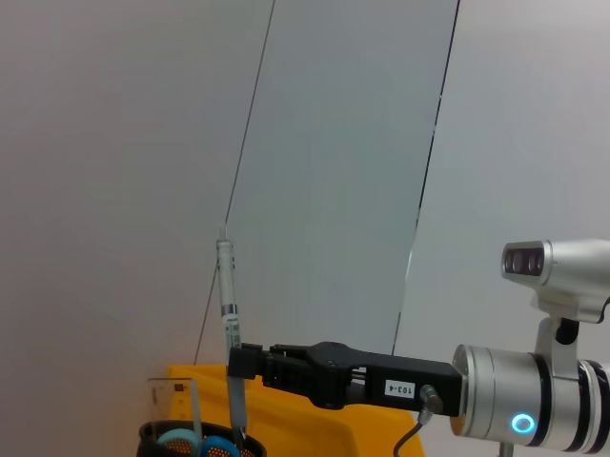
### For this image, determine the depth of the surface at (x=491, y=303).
828mm

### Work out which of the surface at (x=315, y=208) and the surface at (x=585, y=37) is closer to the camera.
the surface at (x=315, y=208)

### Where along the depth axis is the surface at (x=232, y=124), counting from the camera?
582mm

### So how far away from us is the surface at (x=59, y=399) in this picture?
466mm

